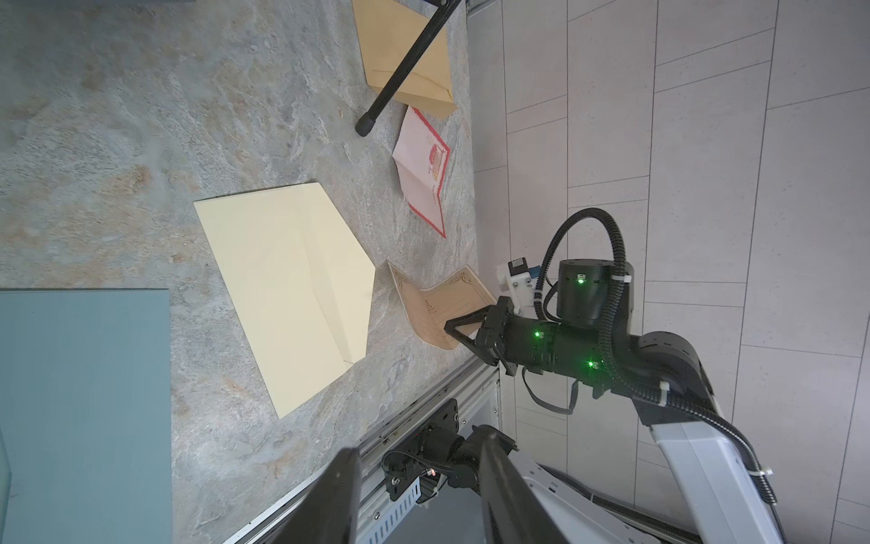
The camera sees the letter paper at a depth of 516mm.
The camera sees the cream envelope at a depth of 334mm.
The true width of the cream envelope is 169mm.
